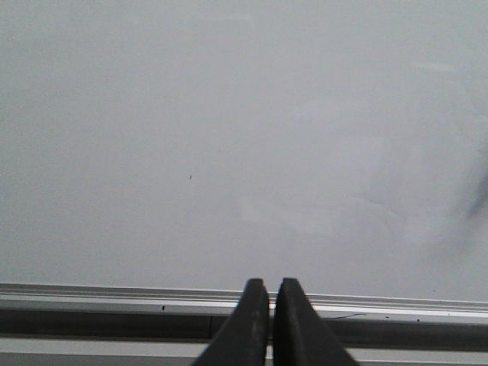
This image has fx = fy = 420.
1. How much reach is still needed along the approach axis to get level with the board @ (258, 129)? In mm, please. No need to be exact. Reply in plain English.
The approach depth from the fingertips to the board @ (258, 129) is about 166 millimetres.
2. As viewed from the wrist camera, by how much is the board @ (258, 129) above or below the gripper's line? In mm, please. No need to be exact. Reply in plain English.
Viewed through the wrist-mounted camera, the board @ (258, 129) is displaced vertically from the gripper's boresight by 14 millimetres up.
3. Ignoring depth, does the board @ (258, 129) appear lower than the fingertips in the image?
No.
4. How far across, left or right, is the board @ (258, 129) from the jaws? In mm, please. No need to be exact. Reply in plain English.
The left/right displacement of the board @ (258, 129) relative to the tool tip is 8 millimetres to the left.
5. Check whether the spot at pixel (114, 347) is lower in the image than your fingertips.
Yes.
